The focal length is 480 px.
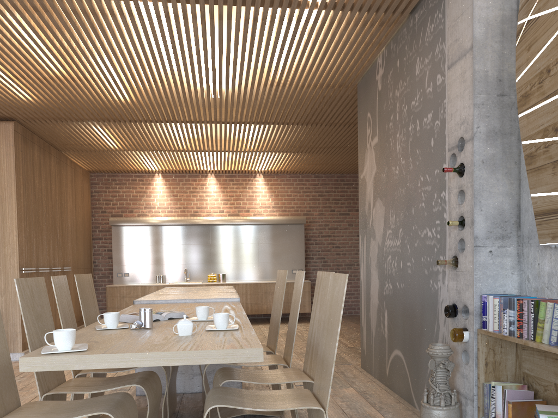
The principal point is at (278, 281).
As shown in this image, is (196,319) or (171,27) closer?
(196,319)

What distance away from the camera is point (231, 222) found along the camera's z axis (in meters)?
10.1

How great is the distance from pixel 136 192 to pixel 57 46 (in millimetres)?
6145

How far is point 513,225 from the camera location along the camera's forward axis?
3.07 m

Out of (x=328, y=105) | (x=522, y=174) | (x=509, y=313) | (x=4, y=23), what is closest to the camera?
(x=509, y=313)

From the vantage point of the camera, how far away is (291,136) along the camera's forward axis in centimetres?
769

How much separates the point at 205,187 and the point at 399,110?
6.93 meters

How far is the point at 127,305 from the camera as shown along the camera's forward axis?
9430 millimetres

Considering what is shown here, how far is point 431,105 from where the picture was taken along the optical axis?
11.8 ft

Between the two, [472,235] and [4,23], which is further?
[4,23]

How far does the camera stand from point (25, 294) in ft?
8.93

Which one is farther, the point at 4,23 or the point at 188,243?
the point at 188,243

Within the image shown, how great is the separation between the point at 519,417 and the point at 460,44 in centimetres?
239

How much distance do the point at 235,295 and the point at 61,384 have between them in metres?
2.36

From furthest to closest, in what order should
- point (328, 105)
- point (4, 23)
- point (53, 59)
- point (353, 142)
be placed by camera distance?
point (353, 142) > point (328, 105) > point (53, 59) > point (4, 23)

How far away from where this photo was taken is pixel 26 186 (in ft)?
22.2

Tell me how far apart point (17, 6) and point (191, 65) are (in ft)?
5.29

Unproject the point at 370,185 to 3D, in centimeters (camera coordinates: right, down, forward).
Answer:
(98, -102, 508)

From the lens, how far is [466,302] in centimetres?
315

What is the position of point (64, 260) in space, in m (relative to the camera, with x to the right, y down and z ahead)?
(-3.74, -0.35, 8.34)

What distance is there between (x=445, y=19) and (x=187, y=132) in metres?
4.70

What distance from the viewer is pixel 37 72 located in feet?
16.1

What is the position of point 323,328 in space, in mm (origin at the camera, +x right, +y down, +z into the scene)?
(246, 263, 2642)
